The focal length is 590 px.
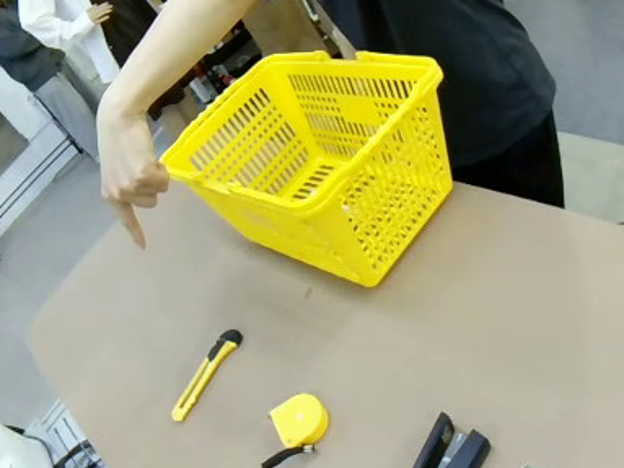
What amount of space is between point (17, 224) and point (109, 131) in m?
3.969

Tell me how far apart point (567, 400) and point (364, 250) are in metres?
0.284

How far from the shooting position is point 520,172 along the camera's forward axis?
3.054ft

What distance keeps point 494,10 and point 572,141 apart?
1.455 m

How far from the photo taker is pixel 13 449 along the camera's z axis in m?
0.950

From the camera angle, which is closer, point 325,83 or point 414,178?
point 414,178

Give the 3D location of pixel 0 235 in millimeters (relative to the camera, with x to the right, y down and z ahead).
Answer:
(-2393, -41, 4135)

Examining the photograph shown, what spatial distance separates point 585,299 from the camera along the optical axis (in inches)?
22.81

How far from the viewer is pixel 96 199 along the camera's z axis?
140.98 inches

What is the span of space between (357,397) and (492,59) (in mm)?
517

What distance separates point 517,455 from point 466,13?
586 mm

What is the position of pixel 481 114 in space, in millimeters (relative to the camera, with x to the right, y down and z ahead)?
(254, -185, 864)

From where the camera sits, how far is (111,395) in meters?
0.839

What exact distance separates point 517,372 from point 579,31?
2.508 m

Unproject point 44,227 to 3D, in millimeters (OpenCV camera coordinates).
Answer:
(-1810, -79, 3746)

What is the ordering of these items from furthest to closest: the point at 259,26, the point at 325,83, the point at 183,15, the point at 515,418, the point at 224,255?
the point at 259,26, the point at 224,255, the point at 325,83, the point at 183,15, the point at 515,418

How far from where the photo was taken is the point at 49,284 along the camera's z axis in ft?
10.348

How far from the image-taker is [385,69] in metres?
0.720

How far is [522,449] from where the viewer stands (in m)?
0.504

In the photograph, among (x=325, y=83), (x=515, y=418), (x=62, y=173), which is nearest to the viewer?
(x=515, y=418)

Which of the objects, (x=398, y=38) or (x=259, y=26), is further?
(x=259, y=26)

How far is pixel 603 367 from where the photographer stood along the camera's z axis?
1.700 ft
